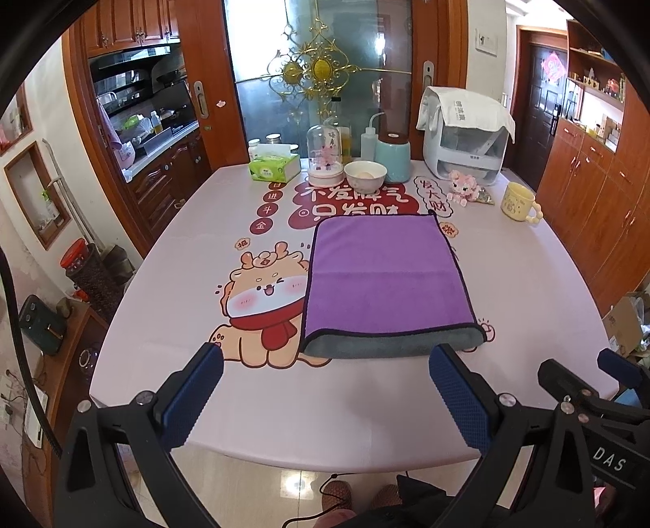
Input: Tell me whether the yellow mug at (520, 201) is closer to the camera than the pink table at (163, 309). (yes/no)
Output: no
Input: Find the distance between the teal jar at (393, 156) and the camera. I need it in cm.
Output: The camera is 61 cm from the teal jar at (393, 156).
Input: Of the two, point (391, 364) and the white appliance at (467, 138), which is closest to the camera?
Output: Point (391, 364) sits closer.
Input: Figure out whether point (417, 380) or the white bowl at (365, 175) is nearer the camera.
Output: The closer one is point (417, 380).
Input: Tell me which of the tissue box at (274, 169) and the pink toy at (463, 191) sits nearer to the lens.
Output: The pink toy is the nearer one.
